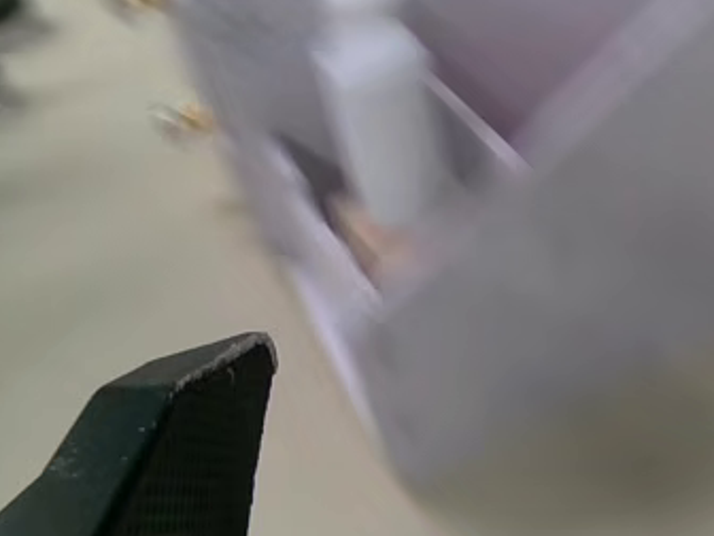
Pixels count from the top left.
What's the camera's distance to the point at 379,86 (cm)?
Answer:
~18.9 cm
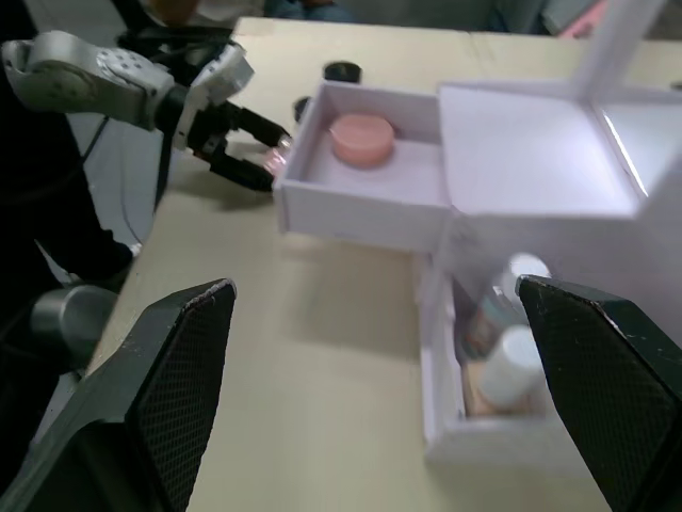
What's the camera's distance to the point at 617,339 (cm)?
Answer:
~6.9 cm
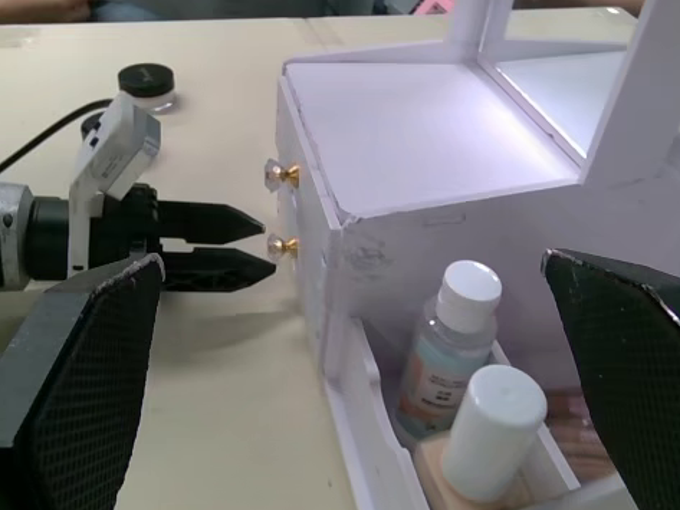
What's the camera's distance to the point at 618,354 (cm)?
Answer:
~8.5 cm
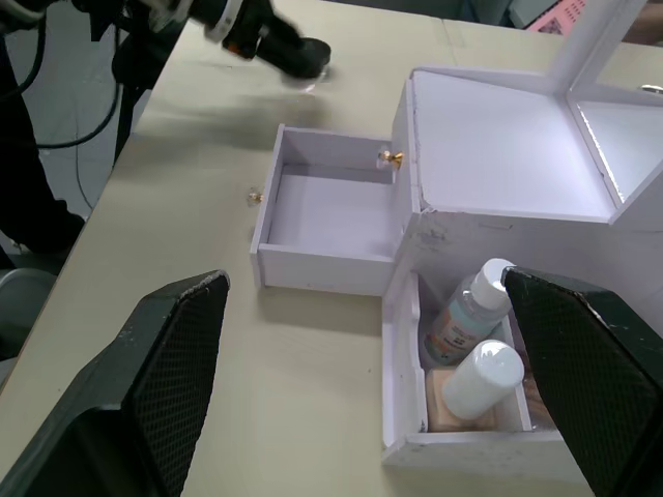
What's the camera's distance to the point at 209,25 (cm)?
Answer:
~36.9 cm
